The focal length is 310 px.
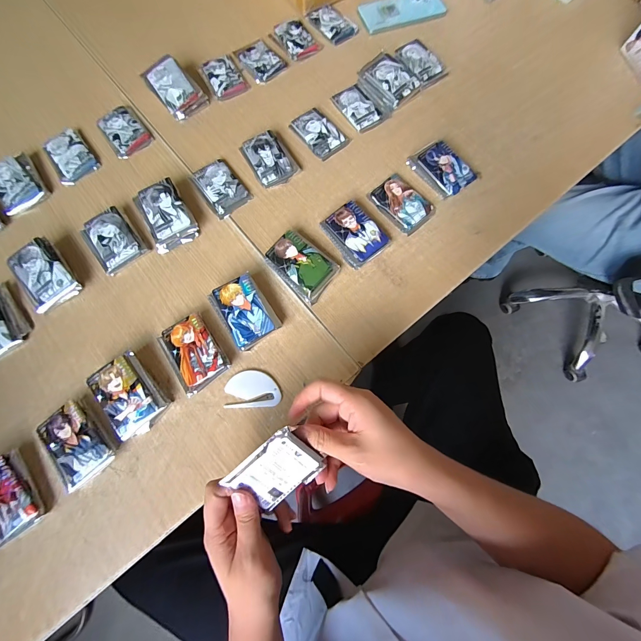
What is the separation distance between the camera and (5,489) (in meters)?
0.346

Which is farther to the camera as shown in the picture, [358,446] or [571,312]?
[571,312]

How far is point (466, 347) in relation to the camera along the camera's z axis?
0.606m

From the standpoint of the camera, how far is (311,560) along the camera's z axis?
0.496 m

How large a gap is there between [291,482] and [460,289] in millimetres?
1095

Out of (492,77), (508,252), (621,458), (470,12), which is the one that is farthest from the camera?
(621,458)

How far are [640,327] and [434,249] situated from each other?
1.177 metres

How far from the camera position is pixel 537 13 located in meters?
0.587

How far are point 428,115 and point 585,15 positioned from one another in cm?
39.4

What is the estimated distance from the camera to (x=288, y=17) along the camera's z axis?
58.7 centimetres

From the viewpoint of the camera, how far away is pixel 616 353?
3.557 ft

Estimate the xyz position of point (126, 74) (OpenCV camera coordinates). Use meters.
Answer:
(-0.349, -0.442, 0.557)

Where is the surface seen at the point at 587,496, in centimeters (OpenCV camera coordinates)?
(91.2, 59.9, 105.7)

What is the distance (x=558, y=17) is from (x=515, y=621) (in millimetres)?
924

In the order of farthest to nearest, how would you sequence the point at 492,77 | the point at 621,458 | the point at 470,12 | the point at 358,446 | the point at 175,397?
1. the point at 621,458
2. the point at 470,12
3. the point at 492,77
4. the point at 175,397
5. the point at 358,446

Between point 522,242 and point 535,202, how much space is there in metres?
0.417

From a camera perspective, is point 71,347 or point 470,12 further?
point 470,12

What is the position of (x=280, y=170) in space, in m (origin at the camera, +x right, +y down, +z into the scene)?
(-0.062, -0.234, 0.483)

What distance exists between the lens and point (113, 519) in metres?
0.358

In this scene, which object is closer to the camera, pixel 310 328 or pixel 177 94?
pixel 310 328

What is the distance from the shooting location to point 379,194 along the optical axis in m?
0.476

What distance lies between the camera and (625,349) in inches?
43.44

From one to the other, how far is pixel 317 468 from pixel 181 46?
76.0cm
